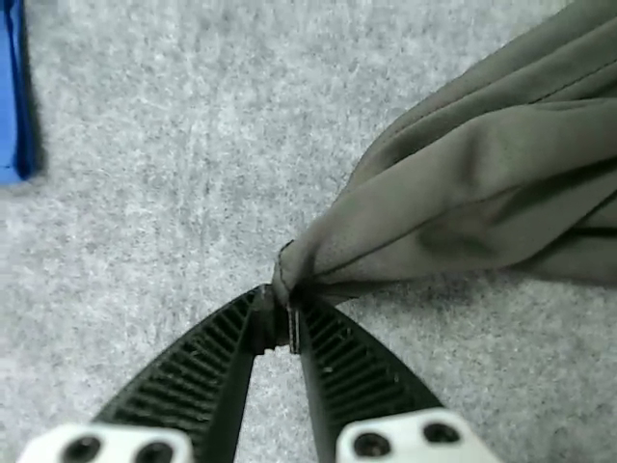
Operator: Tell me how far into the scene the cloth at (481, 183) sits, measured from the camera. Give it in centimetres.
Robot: Approximately 11.9 cm.
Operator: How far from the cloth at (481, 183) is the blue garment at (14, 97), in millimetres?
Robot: Approximately 159 mm.
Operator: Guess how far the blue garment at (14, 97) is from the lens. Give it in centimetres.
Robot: Approximately 15.7 cm.
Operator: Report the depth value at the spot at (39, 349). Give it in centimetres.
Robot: Approximately 17.4 cm.
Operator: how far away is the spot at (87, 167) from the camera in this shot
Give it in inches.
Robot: Approximately 6.4 in.
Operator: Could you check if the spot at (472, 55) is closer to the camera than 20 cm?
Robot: Yes.
